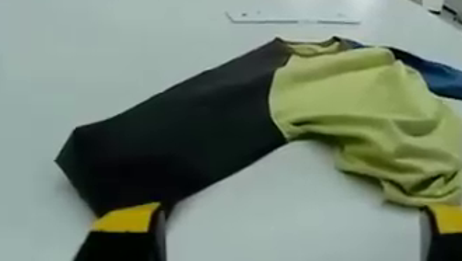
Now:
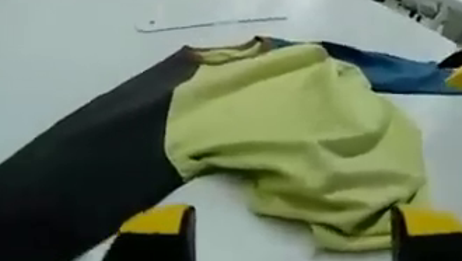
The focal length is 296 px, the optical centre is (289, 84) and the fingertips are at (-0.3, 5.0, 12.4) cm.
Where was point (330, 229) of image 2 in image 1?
[395, 186]
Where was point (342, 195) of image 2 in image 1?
[407, 161]
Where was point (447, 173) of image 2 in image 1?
out of view
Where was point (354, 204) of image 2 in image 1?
[415, 169]
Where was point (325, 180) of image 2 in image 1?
[395, 149]
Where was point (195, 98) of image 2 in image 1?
[292, 81]
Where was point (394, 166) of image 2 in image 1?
[444, 148]
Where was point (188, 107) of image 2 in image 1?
[287, 86]
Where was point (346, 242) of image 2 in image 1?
[406, 198]
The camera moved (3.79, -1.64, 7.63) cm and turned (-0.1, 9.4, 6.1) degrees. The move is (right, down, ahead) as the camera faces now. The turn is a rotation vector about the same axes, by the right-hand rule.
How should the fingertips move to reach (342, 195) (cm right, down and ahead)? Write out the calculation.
In image 1: (407, 161)
Lens distortion: noticeable, but triangulation still works here
Without the rotation = (407, 161) rotated by (0.1, -9.4, -6.1) degrees = (361, 147)
Disparity in y = 147 − 195 = -48 px
Pixels from centre = 147 − 84 = 63 px
Depth = (focal length × move down − pixels from centre × move ahead) ÷ disparity = (296 × (-1.64) − 63 × 7.63) ÷ (-48) = (-485.44 − 480.69) ÷ (-48) = -966.13 ÷ (-48) = 20.1 cm
Right of the camera ≈ 3.8 cm
Down from the camera ≈ 8.0 cm
Offset = (right, down, depth) − fingertips = (3.8, 8.0, 20.1) − (-0.3, 5.0, 12.4) = (4.1, 3.0, 7.7) cm
Between the fingers? no
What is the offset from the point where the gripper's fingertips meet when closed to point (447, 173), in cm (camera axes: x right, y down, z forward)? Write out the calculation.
In image 1: out of view, so can't triangulate
Estimated depth ≈ 27.9 cm
Right of the camera ≈ 17.2 cm
Down from the camera ≈ 9.6 cm
Offset = (right, down, depth) − fingertips = (17.2, 9.6, 27.9) − (-0.3, 5.0, 12.4) = (17.5, 4.6, 15.5) cm
Between the fingers? no
